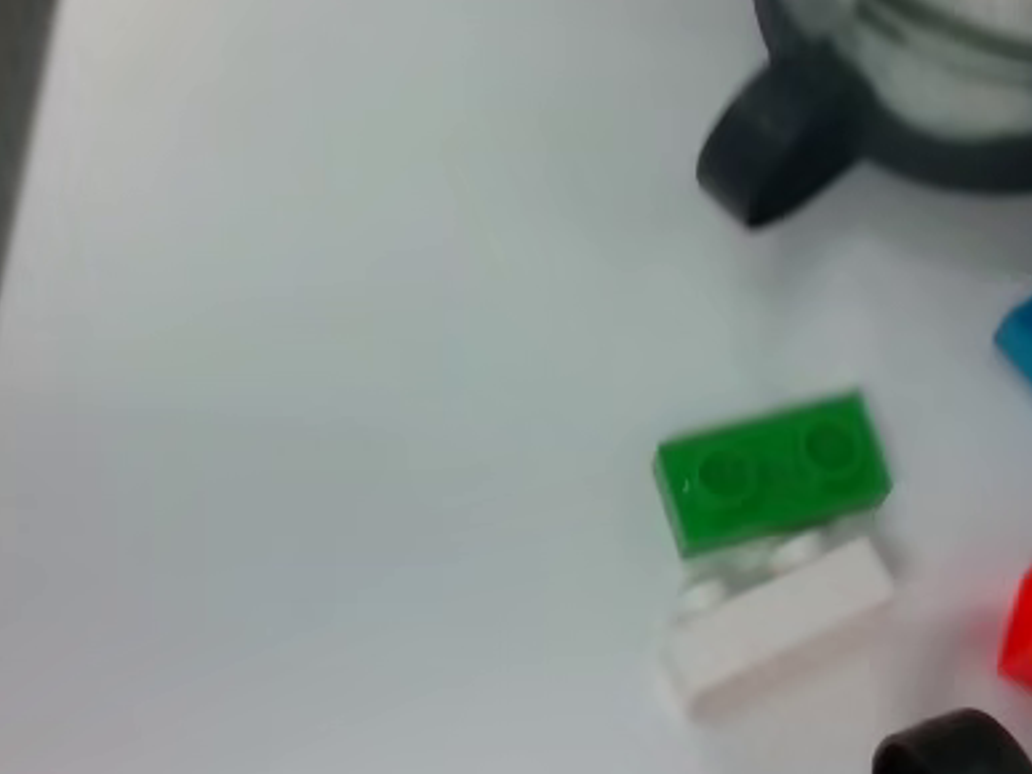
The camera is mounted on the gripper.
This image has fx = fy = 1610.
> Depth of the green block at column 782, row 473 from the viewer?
The distance between the lens and the green block at column 782, row 473 is 24.2 cm.
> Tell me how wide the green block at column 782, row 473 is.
Width-wise, the green block at column 782, row 473 comes in at 1.7 cm.
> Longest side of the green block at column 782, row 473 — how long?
End to end, the green block at column 782, row 473 spans about 3.3 cm.
